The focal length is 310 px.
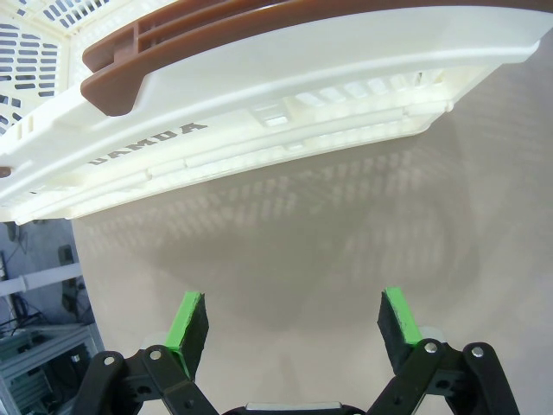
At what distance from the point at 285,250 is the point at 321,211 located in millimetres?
45

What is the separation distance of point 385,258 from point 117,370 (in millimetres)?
220

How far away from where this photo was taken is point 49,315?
1.38 m

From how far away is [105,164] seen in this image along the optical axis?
0.17 m

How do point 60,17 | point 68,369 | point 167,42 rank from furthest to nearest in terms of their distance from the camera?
point 68,369 → point 60,17 → point 167,42

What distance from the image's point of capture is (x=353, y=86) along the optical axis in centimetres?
12.7

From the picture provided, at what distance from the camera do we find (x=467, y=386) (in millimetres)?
74

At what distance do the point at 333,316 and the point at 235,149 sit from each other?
0.17 m

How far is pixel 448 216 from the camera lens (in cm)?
23.8

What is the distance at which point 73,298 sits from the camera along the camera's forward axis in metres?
1.34

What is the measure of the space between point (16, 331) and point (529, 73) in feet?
6.95

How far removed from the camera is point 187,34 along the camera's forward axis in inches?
2.41

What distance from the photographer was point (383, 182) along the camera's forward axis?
0.25 meters

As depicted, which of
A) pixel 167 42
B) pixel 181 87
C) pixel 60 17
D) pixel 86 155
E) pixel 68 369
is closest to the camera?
pixel 167 42

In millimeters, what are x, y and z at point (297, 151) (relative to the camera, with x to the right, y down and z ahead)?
(17, -48, 242)

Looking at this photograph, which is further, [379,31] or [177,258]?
[177,258]

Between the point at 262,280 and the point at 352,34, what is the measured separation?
0.23 m

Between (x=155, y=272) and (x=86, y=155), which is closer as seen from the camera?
(x=86, y=155)

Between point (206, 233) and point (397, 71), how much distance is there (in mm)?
221

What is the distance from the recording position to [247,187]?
26.8cm

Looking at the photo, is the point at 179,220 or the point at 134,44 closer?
the point at 134,44

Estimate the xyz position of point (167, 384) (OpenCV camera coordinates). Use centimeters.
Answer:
(-3.1, 5.0, 7.8)

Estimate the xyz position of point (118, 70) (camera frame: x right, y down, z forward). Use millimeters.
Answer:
(-40, -36, 67)
